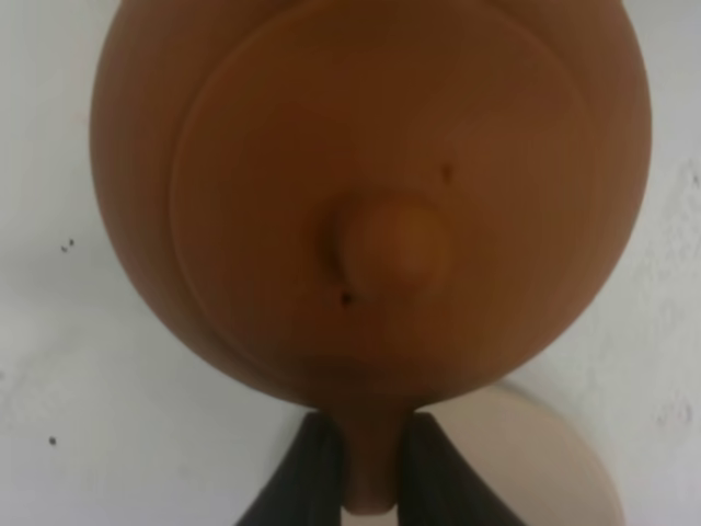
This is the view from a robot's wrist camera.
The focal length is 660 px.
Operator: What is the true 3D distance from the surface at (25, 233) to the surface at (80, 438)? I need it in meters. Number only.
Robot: 0.077
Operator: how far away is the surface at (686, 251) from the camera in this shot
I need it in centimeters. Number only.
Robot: 20.0
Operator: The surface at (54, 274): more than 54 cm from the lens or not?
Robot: No.
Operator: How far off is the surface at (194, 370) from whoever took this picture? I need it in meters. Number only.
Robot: 0.229
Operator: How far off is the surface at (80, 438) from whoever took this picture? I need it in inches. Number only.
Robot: 9.7
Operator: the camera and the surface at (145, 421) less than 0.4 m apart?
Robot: Yes.
